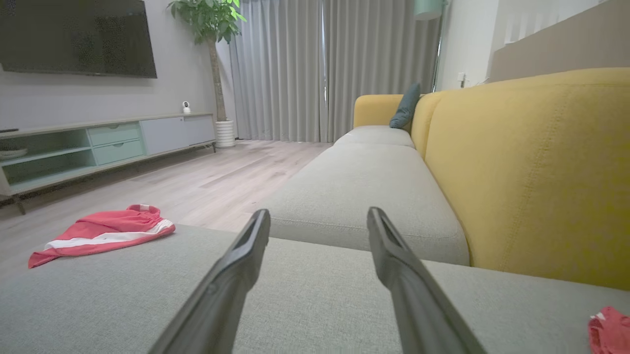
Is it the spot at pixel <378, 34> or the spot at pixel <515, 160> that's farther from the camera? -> The spot at pixel <378, 34> is further away.
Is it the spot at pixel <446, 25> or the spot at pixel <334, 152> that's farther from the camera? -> The spot at pixel <446, 25> is further away.
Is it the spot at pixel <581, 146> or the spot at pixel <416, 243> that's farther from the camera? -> The spot at pixel <416, 243> is further away.
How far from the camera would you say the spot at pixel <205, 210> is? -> 1.47 meters, roughly.
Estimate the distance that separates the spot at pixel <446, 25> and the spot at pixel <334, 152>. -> Roughly 2.62 meters.
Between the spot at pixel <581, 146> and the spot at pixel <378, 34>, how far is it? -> I'd say 3.51 meters.
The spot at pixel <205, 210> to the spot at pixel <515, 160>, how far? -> ~1.47 meters
